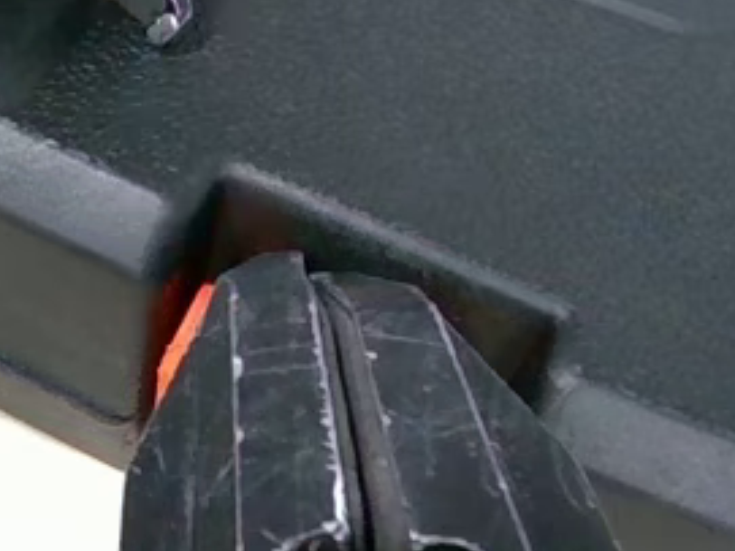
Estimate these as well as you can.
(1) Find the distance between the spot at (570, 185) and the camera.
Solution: Approximately 11.8 cm.
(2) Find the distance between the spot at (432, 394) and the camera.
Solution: Approximately 7.9 cm.
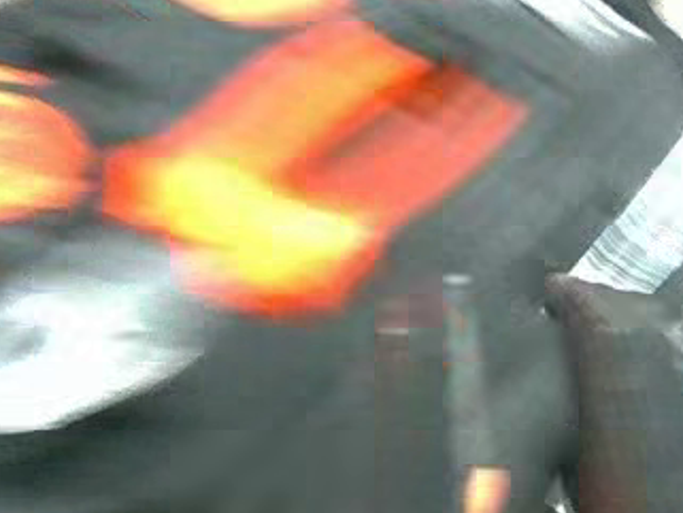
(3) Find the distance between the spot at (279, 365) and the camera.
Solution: Approximately 15.2 cm.
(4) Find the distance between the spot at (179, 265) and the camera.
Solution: Approximately 16.4 cm.
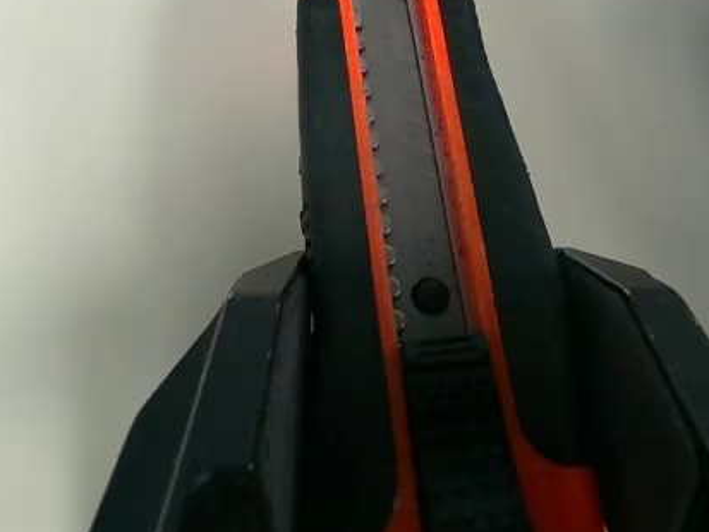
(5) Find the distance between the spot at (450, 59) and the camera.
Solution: Approximately 10.1 cm.
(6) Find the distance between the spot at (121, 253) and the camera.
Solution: Approximately 11.1 cm.
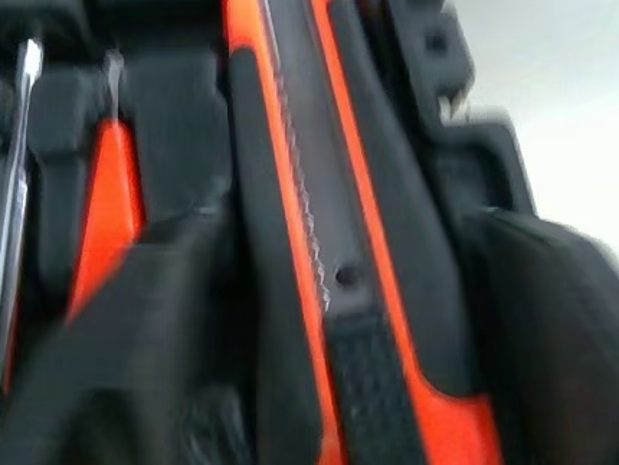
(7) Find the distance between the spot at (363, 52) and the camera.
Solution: Approximately 11.0 cm.
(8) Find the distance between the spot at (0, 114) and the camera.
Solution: Approximately 11.2 cm.
